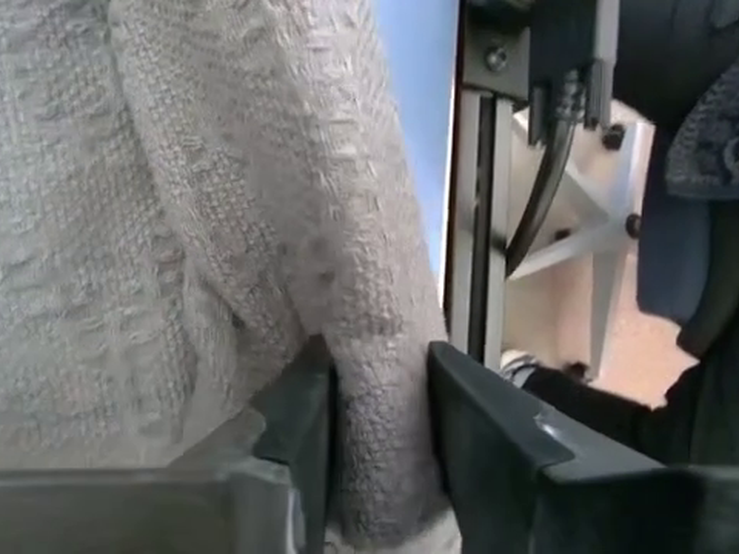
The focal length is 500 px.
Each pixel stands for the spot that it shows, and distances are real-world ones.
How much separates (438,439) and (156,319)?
0.069 m

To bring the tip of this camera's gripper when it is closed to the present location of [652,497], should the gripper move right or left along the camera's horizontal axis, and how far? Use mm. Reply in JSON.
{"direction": "right", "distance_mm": 21}

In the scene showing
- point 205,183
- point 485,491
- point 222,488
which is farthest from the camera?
point 205,183

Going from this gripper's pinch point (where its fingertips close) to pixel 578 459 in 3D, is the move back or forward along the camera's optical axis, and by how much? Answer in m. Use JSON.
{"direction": "back", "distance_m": 0.049}

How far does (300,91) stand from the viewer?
9.3 cm

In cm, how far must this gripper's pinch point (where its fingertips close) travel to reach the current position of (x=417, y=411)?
1.5

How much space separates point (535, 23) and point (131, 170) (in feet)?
0.383

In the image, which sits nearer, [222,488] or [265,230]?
[222,488]

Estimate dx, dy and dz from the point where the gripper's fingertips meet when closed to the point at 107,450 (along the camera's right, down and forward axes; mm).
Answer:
(-64, 20, 2)

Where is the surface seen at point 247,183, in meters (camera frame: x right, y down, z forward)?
(-0.027, -0.020, 0.106)

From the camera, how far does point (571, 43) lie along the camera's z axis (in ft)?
0.455

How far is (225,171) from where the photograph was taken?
4.20 inches

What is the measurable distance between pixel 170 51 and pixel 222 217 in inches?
1.44

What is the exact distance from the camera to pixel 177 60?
103 millimetres

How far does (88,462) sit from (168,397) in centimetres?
2.3

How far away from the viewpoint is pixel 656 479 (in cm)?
4.2

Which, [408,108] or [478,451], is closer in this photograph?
[478,451]

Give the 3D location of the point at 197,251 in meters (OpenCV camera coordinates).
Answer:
(-0.039, -0.006, 0.110)

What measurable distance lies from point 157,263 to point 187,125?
0.033 meters

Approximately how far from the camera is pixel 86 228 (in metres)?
0.111

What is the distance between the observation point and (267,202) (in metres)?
0.105

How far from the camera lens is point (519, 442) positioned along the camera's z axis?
0.065 meters

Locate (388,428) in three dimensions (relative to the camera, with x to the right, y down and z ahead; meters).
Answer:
(0.003, 0.029, 0.094)

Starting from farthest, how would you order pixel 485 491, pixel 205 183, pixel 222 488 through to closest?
pixel 205 183 > pixel 485 491 > pixel 222 488

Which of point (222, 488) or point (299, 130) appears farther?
point (299, 130)

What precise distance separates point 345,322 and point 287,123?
4.0 cm

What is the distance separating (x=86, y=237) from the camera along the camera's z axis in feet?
0.363
